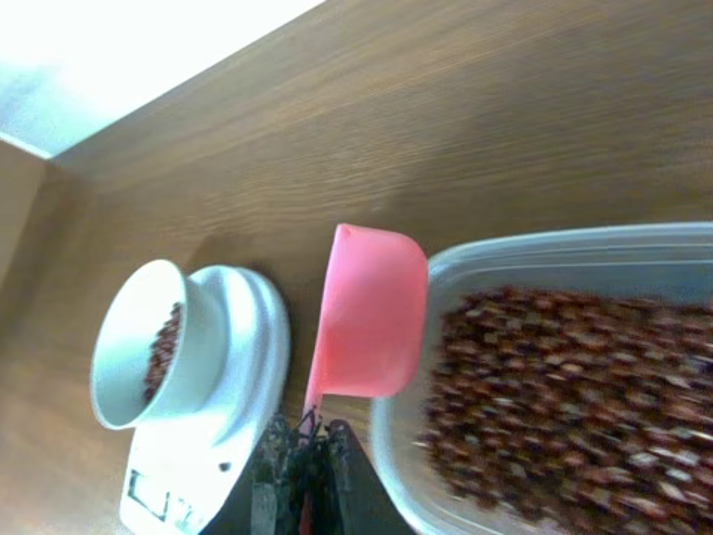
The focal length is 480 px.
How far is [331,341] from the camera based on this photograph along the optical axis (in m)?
0.11

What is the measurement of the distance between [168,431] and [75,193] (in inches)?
24.50

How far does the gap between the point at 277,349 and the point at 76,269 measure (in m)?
0.51

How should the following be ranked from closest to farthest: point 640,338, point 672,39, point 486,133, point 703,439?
point 703,439, point 640,338, point 672,39, point 486,133

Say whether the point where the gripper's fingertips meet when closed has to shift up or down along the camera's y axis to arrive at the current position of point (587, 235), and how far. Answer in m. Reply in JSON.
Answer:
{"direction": "up", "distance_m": 0.046}

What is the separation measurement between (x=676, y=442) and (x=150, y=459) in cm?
35.9

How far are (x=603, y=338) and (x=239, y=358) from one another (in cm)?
22.1

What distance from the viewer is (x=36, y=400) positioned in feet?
2.04

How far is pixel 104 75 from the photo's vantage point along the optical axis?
2.209 ft

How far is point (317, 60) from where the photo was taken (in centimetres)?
46.0

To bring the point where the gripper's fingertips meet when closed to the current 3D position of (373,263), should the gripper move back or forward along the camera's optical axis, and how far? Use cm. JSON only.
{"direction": "forward", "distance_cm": 2.5}

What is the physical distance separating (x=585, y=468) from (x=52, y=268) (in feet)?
2.70

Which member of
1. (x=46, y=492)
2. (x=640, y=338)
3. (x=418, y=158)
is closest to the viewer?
(x=640, y=338)

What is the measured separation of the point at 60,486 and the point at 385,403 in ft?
1.60

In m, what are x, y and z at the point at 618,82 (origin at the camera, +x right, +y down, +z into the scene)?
(0.140, -0.099, 0.269)

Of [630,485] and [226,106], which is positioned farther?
[226,106]

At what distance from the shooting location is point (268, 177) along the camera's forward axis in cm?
44.8

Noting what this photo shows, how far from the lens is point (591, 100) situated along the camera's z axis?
0.28 metres

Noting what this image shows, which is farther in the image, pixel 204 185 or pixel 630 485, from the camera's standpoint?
pixel 204 185

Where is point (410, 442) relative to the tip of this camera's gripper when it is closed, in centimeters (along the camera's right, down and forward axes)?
(3.0, 3.8, 11.0)

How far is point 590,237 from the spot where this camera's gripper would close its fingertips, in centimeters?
12.7

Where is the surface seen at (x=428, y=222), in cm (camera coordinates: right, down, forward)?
(4.6, -2.9, 31.6)

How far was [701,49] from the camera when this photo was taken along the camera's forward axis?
0.25m

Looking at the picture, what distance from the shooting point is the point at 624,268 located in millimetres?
178

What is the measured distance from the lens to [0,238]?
92.6cm

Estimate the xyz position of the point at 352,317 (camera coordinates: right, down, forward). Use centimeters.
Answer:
(-0.1, 1.2, 11.5)
